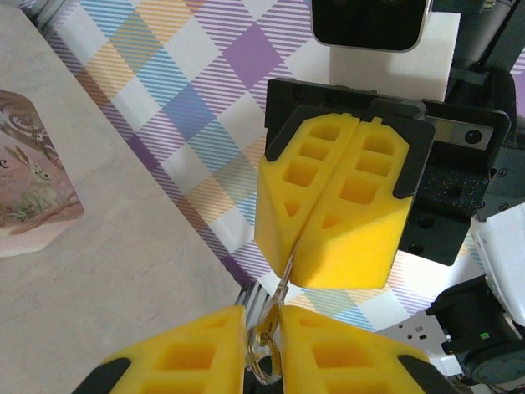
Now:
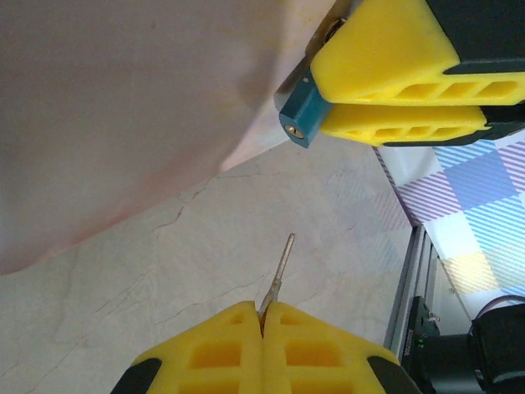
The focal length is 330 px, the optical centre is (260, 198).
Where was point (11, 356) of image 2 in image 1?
out of view
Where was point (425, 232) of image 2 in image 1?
[260, 286]
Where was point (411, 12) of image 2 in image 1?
out of view
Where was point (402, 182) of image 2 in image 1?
[233, 249]
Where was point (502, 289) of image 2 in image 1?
hidden
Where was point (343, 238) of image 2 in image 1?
[142, 330]
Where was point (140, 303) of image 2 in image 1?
out of view
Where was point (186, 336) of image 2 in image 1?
on the gripper
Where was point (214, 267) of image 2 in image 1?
out of view
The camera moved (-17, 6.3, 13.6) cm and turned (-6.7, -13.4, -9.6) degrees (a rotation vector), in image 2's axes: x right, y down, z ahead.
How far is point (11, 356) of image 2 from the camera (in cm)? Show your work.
Match in image 1: out of view, so can't triangulate
Depth by eye ≈ 12.7 cm
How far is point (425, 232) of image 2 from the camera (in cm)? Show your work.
Match in image 1: (260, 286)
Lens distortion: small
Without the rotation = (260, 286) rotated by (6.7, 13.4, 9.6) degrees = (326, 253)
Shift in x = 326 - 425 = -99 px
Pixels from centre = 326 - 260 = 66 px
Depth = (focal length × move right - pixels from centre × move ahead) / shift = (330 × (-17) - 66 × 13.6) / (-99) = (-5610 - 897.6) / (-99) = -6507.6 / (-99) = 65.7 cm
